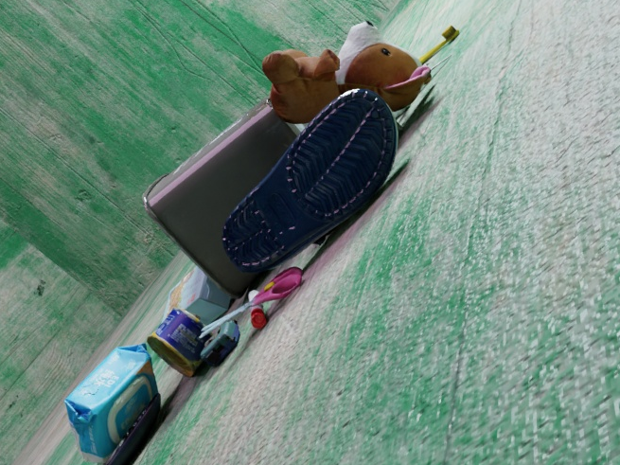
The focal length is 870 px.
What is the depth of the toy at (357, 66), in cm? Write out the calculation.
Opposite edges: (271, 106), (430, 69)
Physical span across the line of sight ≈ 20.0 cm
Span in the image = √((430 - 271)² + (106 - 69)²) = 163 px
Depth = focal length × physical span / span in the image = 870 × 20.0 / 163 = 106.7 cm
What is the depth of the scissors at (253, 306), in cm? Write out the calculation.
Opposite edges: (203, 338), (301, 268)
Physical span across the line of sight ≈ 12.9 cm
Span in the image = √((301 - 203)² + (338 - 268)²) = 120 px
Depth = focal length × physical span / span in the image = 870 × 12.9 / 120 = 93.5 cm
